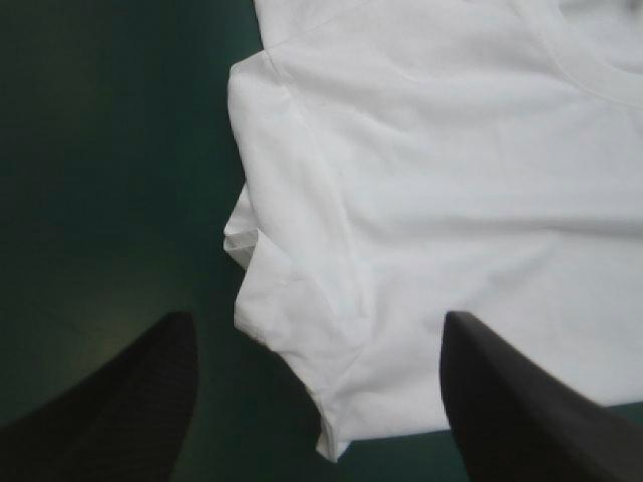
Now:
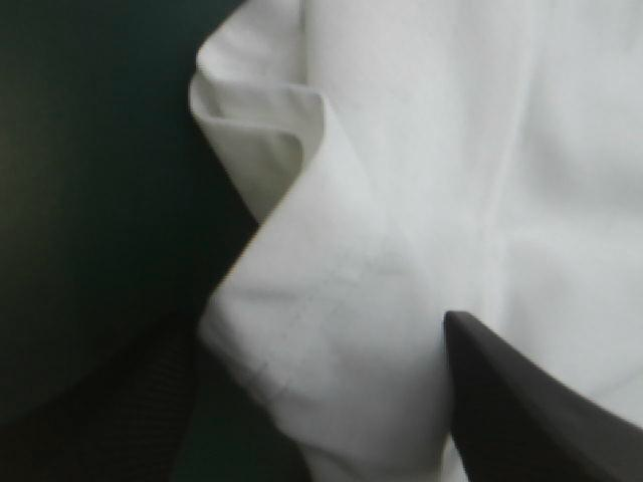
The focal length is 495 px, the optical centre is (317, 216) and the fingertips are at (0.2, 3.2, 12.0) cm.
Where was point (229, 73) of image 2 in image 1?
[233, 232]
